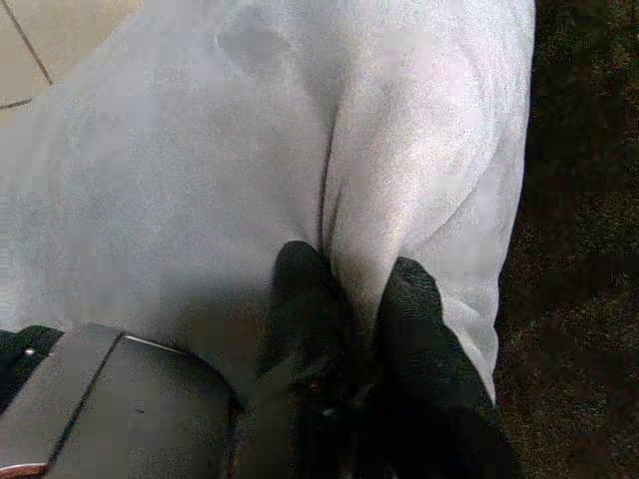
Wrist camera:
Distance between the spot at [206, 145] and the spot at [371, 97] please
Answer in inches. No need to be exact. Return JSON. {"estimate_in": 2}
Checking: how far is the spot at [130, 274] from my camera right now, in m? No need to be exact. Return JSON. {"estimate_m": 0.12}
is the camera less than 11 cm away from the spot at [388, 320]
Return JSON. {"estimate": true}
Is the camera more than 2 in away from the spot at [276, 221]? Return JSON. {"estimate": true}
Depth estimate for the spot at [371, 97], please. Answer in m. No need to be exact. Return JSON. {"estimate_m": 0.08}
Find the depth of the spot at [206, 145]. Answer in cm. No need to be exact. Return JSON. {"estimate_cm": 11}
